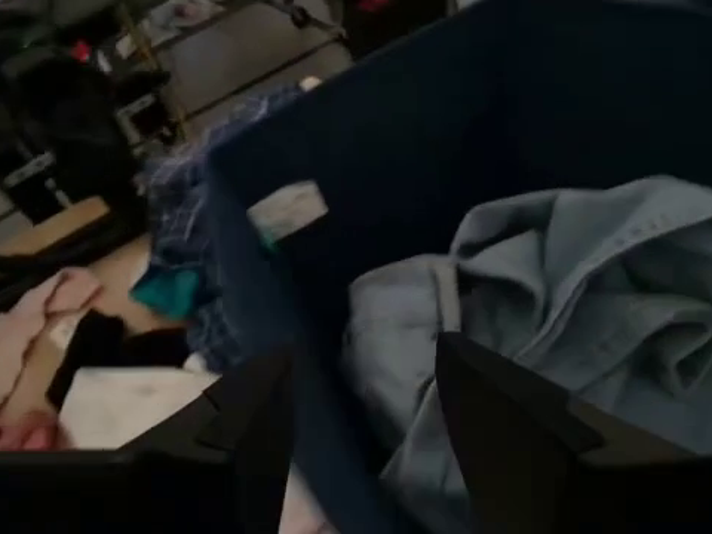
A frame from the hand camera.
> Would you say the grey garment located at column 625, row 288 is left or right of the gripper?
right
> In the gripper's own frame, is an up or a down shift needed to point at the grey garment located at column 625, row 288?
down
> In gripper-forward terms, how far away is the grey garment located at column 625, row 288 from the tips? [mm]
176
